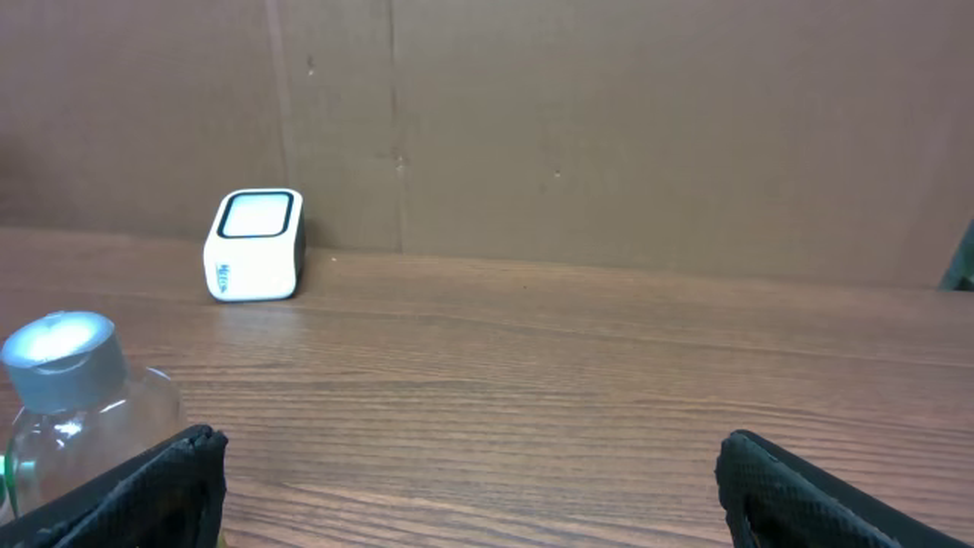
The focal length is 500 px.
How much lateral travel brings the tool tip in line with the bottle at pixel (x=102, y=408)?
Left 14 centimeters
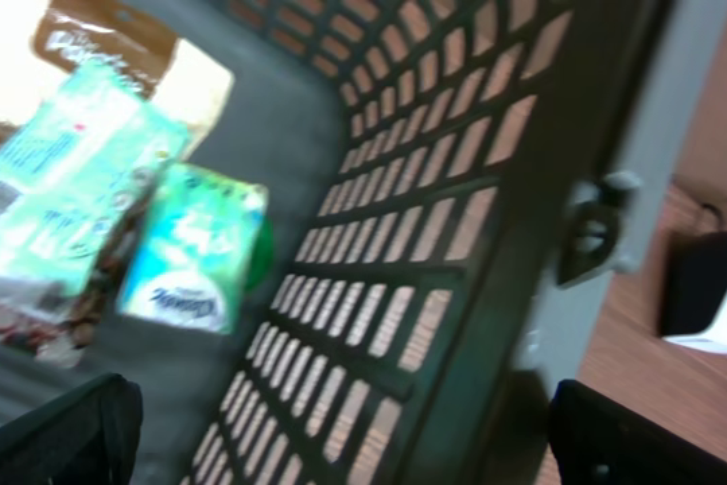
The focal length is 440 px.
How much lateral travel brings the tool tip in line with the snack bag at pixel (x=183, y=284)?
Left 7 centimeters
